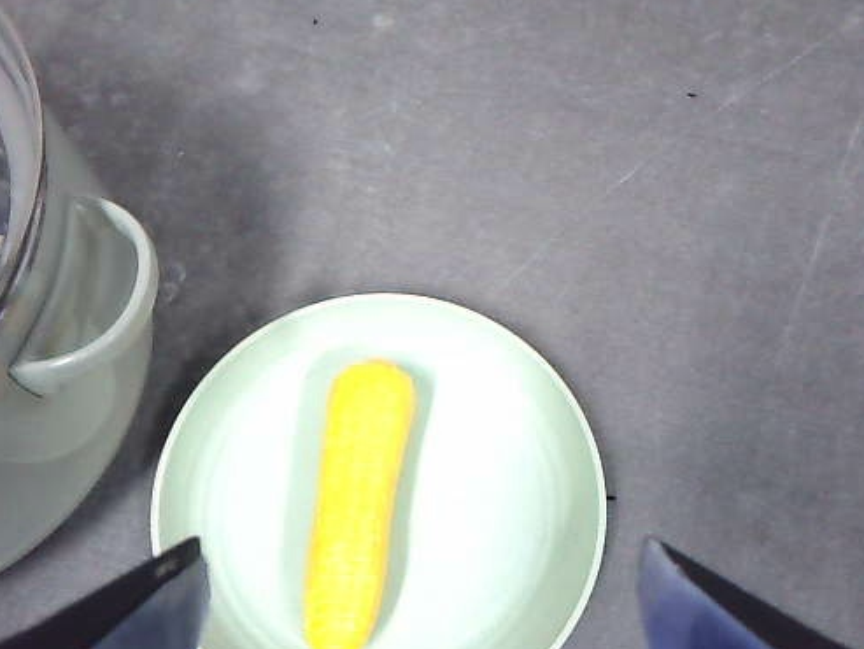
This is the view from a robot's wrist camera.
How far forward along the gripper's pointing direction does the plate at pixel column 524, row 514 sit relative to the gripper's fingertips?
approx. 21.3 cm
do i go right to grab the corn at pixel column 360, row 502? True or false?
false
How far should the hand move laterally to line up with the plate at pixel column 524, row 514?
4.8 cm to the right
Estimate how much forward motion is left before the fingertips come level with the corn at pixel column 360, row 502.
approx. 18.5 cm
